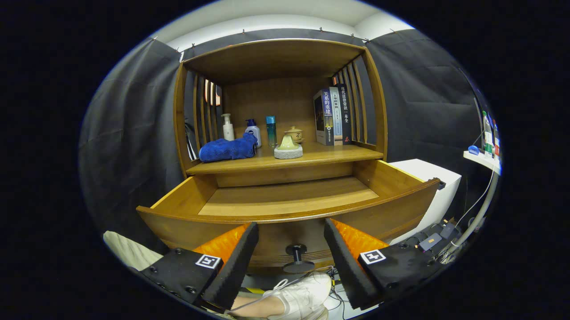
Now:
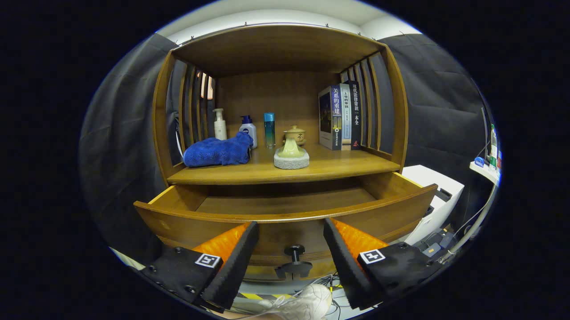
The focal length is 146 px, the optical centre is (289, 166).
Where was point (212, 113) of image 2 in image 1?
[220, 118]
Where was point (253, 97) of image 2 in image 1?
[255, 103]
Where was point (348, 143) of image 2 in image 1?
[340, 139]
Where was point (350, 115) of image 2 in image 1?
[340, 114]
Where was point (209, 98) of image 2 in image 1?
[217, 104]
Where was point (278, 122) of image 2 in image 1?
[278, 124]
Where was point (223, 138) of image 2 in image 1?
[231, 138]
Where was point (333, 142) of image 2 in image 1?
[326, 139]
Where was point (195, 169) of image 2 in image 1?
[209, 163]
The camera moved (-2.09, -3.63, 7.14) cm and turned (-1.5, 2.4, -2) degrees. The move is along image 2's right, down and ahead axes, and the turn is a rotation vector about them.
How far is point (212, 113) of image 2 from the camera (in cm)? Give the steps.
Match in image 1: (220, 118)
Lens distortion: too large to triangulate
Depth ≈ 47.2 cm
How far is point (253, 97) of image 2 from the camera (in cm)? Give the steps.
Match in image 1: (255, 103)
Lens distortion: too large to triangulate
Depth ≈ 51.9 cm
